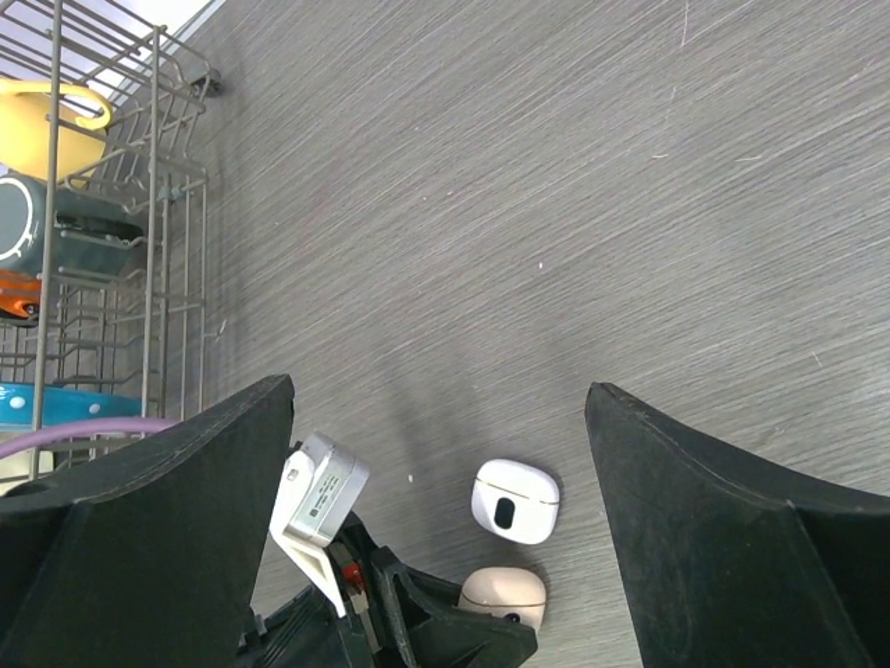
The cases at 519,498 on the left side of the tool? No.
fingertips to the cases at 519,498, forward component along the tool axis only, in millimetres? 48 millimetres.
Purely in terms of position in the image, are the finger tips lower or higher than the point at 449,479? Higher.
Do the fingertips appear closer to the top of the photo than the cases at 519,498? Yes.
